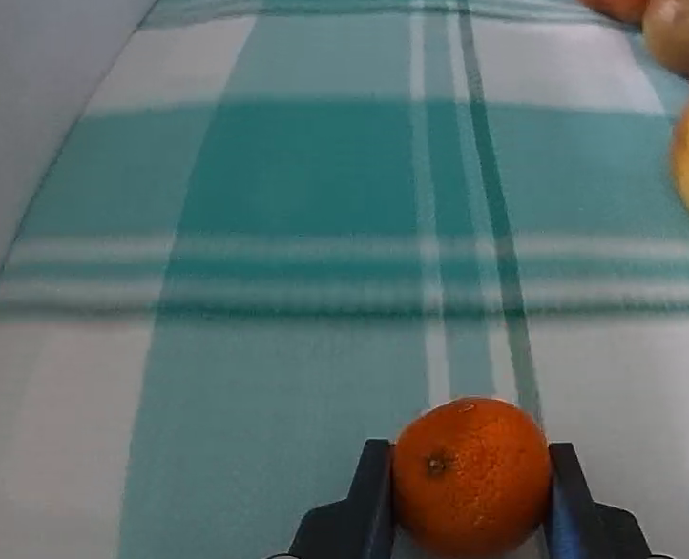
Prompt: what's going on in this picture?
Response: a dark two-fingered gripper is holding an orange citrus fruit over a teal and white checked cloth, with a few other round things partly in view at the right edge.

Prompt: The point at [472, 487] closer than 16 centimetres to the lens? Format: JSON
Response: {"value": true}

Prompt: From the camera, how far is the teal-and-white checked bedspread at [301, 213] in cm? Format: JSON
Response: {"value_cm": 18.3}

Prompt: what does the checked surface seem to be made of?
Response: it looks like woven fabric.

Prompt: distance from the point at [472, 487] to the teal-and-white checked bedspread at [301, 213] in cm? Format: JSON
Response: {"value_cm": 10.7}

